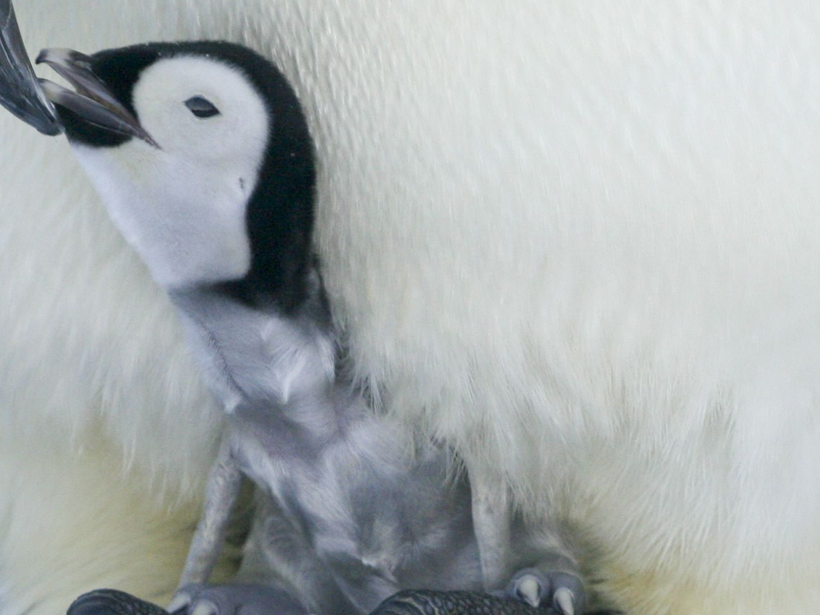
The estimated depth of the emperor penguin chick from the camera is 67.6 cm.
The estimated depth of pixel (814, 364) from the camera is 65.5 cm.
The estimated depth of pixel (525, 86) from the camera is 64.2 cm.
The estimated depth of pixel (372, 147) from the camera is 65.9 cm.
